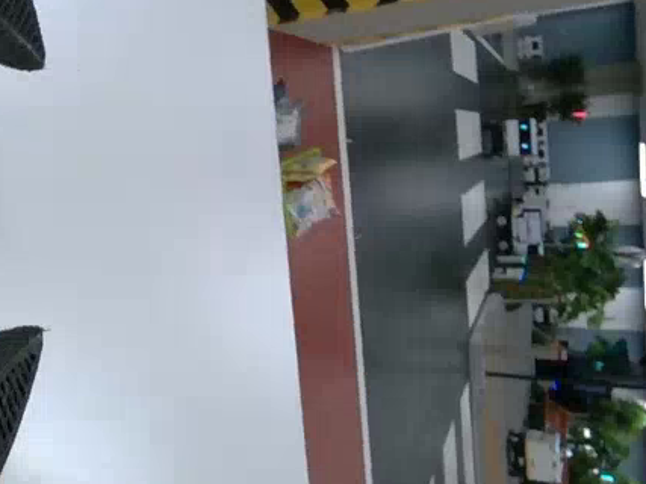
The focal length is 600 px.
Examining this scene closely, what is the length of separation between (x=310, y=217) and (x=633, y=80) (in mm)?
12575

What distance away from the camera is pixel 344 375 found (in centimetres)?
301.1

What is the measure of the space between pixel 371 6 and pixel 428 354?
3.361 metres

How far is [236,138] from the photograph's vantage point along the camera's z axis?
1.380 ft

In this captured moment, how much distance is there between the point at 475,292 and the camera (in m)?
7.340

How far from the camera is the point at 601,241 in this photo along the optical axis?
985.9cm

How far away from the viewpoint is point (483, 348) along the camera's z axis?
22.362 feet

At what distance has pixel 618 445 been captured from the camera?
11.917 metres

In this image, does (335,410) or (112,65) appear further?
(335,410)

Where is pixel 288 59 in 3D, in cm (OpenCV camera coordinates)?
(-14.6, -76.4, 243.6)

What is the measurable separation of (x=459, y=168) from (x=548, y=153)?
7.820m

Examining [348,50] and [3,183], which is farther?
[348,50]

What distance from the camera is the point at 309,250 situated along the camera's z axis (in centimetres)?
262.3

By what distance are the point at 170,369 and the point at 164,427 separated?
0.106 ft

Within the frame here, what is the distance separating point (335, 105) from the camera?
2.957 m

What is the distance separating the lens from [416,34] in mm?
2739

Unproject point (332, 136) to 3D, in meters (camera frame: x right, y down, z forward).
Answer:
(0.041, -0.519, 2.907)

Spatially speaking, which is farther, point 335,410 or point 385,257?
point 385,257

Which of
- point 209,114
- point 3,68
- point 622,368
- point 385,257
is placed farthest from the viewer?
point 622,368

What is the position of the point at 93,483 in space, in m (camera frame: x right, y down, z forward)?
(-0.114, 0.119, 0.293)

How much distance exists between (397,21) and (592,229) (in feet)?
28.253

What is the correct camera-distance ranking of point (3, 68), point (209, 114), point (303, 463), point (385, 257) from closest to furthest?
point (3, 68) → point (209, 114) → point (303, 463) → point (385, 257)

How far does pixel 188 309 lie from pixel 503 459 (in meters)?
8.979
